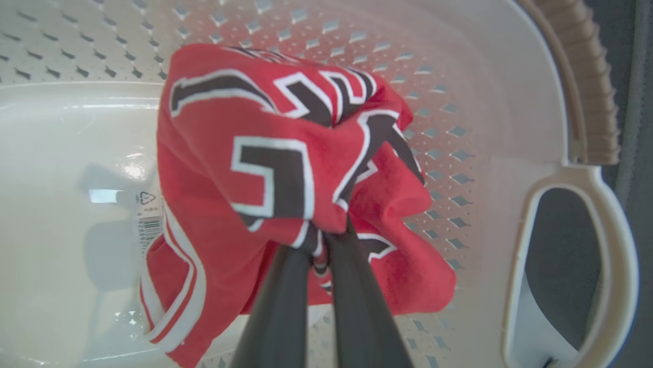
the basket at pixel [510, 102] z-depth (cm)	9.8
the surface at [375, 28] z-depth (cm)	8.7
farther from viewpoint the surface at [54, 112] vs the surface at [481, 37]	surface at [54, 112]
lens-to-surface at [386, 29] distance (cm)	8.7
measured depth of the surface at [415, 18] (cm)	8.0
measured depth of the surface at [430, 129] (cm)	13.2
